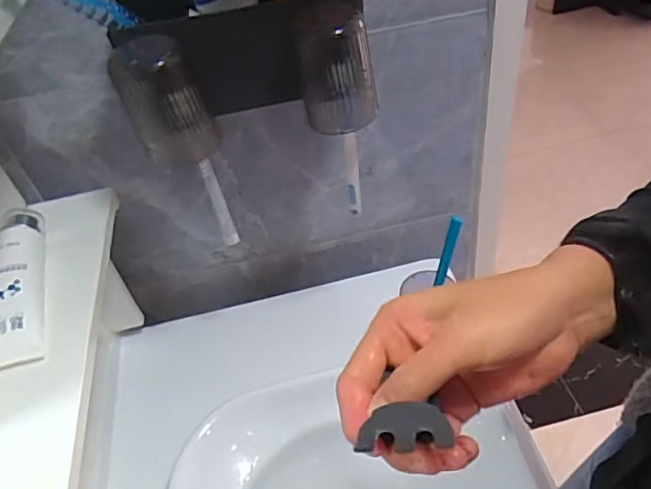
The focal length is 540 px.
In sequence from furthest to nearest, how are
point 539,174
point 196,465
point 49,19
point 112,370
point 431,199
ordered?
1. point 539,174
2. point 431,199
3. point 112,370
4. point 196,465
5. point 49,19

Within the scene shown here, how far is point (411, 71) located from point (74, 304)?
1.391 ft

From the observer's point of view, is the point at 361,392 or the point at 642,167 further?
the point at 642,167

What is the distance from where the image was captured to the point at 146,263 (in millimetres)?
751

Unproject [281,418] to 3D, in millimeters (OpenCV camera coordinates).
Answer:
(-48, 194, 604)

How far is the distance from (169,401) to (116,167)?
0.29m

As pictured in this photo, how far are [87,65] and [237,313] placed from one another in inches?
13.81

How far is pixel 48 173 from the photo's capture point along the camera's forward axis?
63.2 centimetres

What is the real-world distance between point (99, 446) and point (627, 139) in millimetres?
2241

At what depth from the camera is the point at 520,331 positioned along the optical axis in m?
0.24

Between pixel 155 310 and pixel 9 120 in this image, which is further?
pixel 155 310

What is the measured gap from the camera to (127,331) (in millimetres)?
732

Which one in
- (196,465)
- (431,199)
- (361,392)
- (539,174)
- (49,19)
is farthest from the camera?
(539,174)

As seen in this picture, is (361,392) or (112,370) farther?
(112,370)

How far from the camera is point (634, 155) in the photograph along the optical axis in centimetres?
216.0

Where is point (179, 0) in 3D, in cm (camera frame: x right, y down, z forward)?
(-12.8, -21.6, 49.6)

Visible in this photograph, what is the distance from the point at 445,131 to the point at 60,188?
468 millimetres

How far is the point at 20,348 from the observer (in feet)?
1.44

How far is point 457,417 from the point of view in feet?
0.90

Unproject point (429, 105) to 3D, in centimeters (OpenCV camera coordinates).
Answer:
(12.7, -16.8, 65.1)

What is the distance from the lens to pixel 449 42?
0.60 meters

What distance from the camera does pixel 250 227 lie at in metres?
0.74

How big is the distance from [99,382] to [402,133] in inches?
19.28
